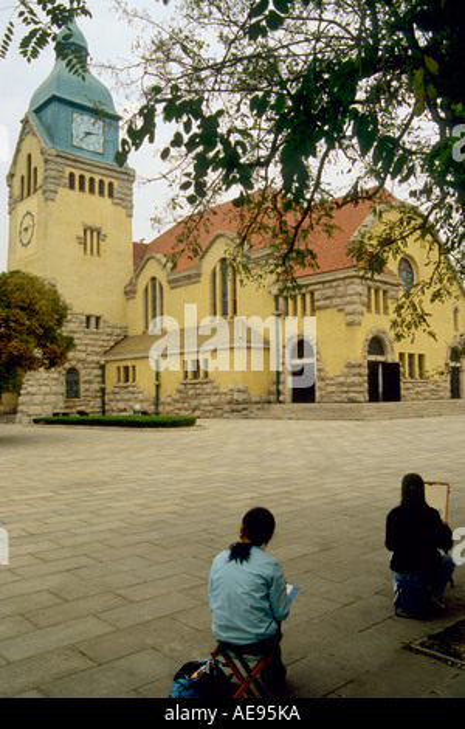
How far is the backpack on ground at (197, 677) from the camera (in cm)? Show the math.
Endpoints: (171, 686), (233, 686)
Real size: about 30.6 cm
Apparent size = 233 - 171 = 62 px
Focal length: about 580 px
Depth = focal length * real size / apparent size = 580 * 30.6 / 62 = 286.3 cm
